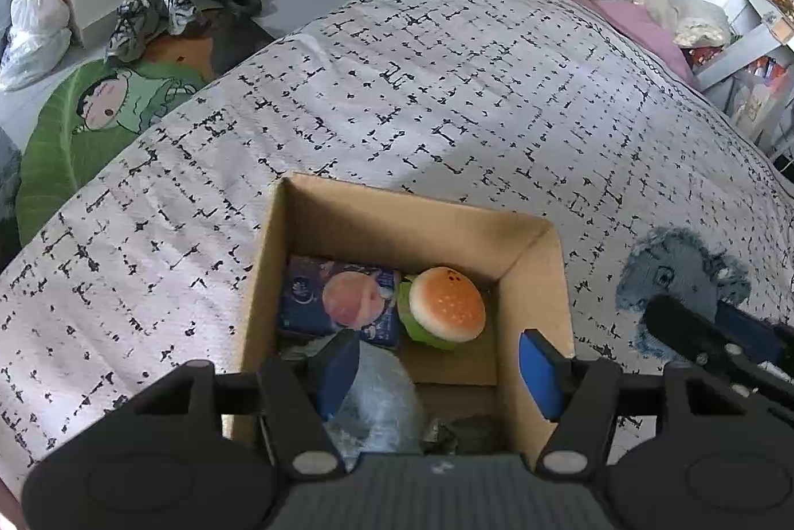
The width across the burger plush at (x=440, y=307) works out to 49 mm.
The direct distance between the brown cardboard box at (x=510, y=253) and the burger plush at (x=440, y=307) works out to 55 mm.
